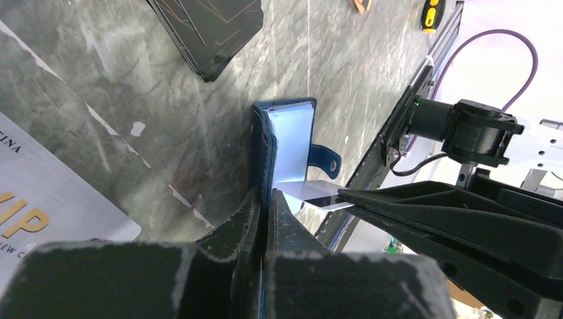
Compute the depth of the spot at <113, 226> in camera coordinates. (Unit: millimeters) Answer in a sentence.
That's 128 mm.
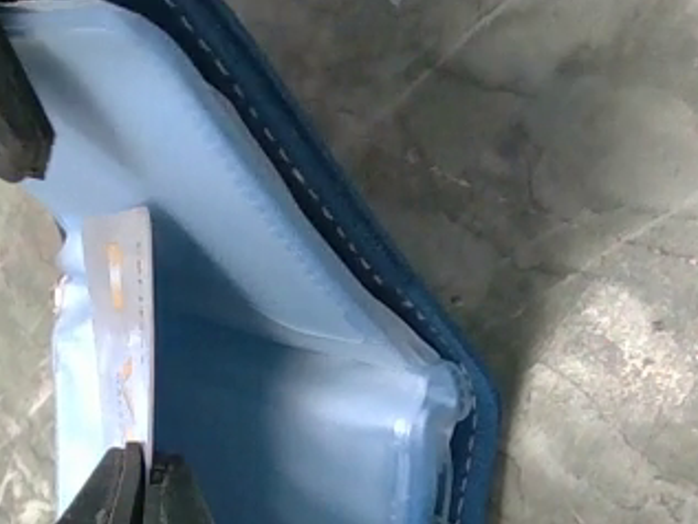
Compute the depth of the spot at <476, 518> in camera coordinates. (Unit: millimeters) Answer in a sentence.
That's 132 mm.
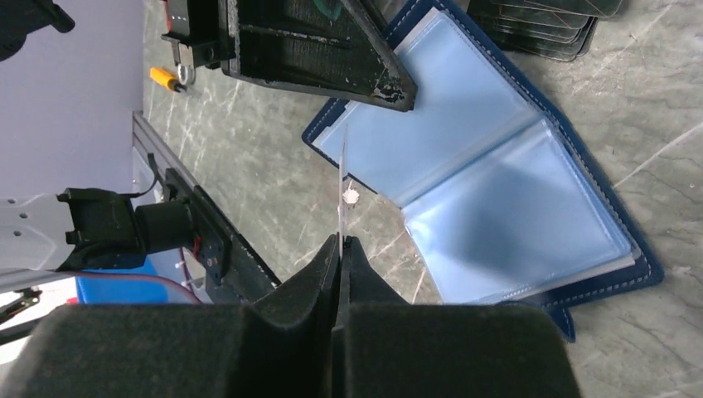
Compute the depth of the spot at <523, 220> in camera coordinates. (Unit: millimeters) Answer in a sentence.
That's 163 mm.
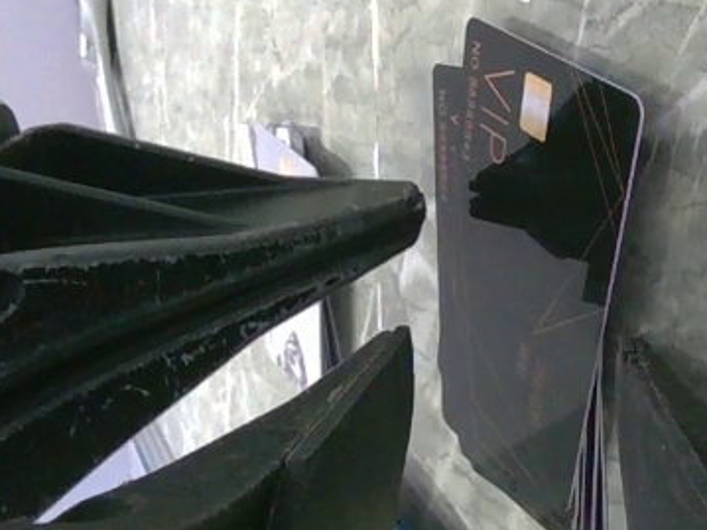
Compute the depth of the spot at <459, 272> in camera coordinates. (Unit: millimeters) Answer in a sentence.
That's 193 mm.
